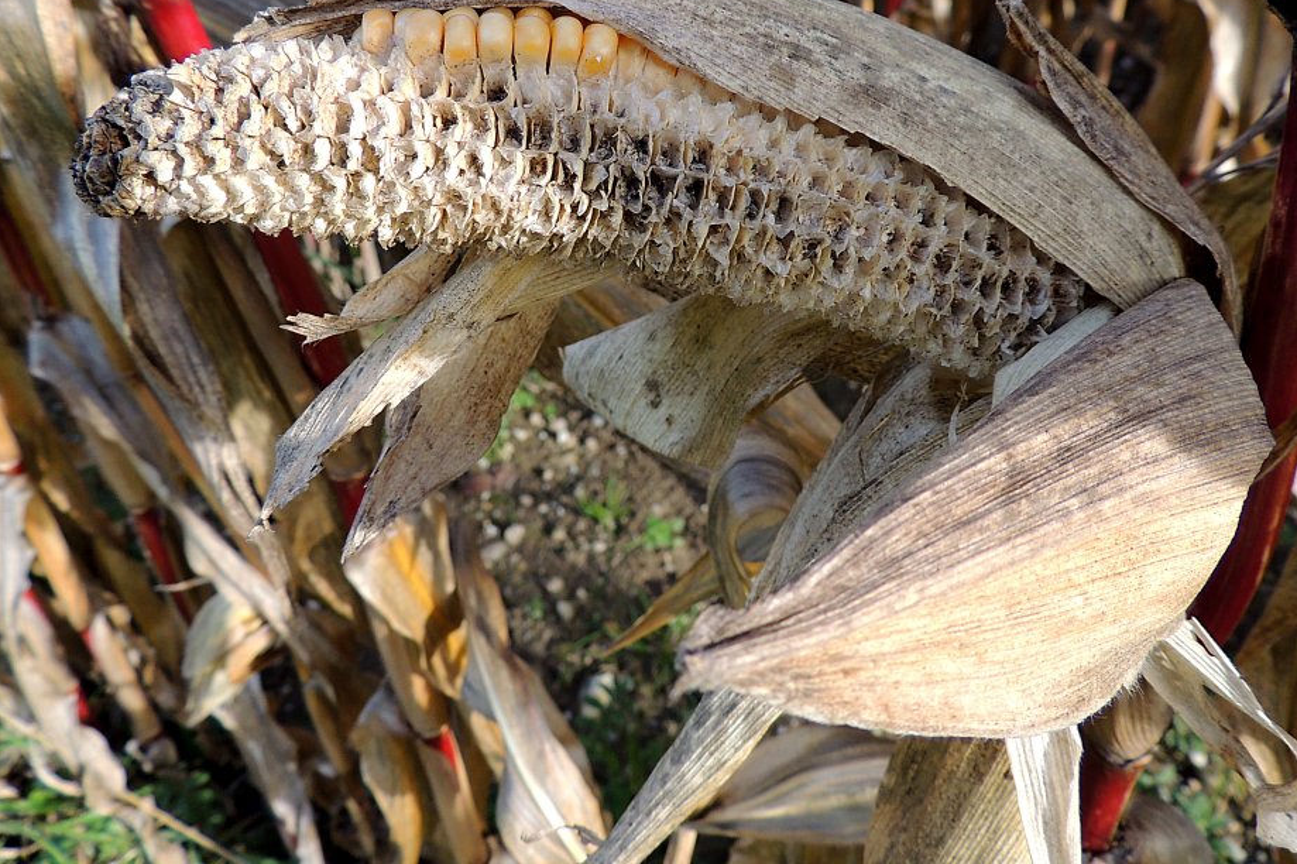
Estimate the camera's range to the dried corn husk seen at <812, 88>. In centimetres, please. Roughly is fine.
22
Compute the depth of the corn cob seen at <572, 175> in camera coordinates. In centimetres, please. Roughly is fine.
22
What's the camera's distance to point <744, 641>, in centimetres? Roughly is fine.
18
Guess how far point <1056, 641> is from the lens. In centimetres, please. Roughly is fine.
20
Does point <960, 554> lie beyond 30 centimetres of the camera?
No
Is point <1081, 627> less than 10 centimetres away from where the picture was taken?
No
